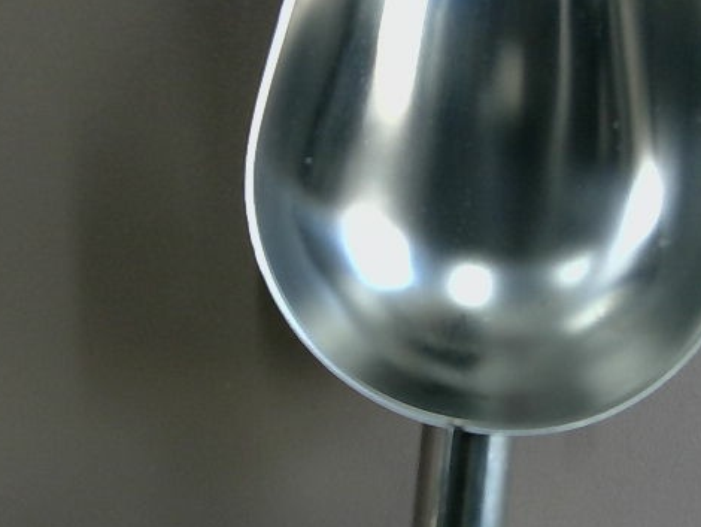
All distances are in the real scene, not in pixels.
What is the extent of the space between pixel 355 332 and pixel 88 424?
8.6 cm

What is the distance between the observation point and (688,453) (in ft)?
0.61

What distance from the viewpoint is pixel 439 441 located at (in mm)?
145

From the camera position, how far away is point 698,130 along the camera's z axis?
146mm

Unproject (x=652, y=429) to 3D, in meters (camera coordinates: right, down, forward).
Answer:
(0.081, 0.044, 0.185)

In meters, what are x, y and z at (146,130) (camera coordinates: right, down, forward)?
(-0.052, -0.034, 0.174)

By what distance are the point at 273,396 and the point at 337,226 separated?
2.18 inches

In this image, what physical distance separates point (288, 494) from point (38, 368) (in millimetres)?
75

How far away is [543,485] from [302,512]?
0.216 ft

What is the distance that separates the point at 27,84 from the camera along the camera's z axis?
17.3 cm

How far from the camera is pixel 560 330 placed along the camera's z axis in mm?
152

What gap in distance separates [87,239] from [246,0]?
0.240 feet

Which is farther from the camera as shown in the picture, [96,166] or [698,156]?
[96,166]

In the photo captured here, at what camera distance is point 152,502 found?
0.626 feet

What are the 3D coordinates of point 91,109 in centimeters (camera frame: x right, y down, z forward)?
(-6.5, -3.9, 17.4)

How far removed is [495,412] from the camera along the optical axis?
14.1 centimetres

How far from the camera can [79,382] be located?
7.31 inches

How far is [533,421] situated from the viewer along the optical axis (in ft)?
0.46

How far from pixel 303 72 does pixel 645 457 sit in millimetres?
135

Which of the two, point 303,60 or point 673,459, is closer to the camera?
point 303,60

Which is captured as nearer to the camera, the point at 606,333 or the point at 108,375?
the point at 606,333
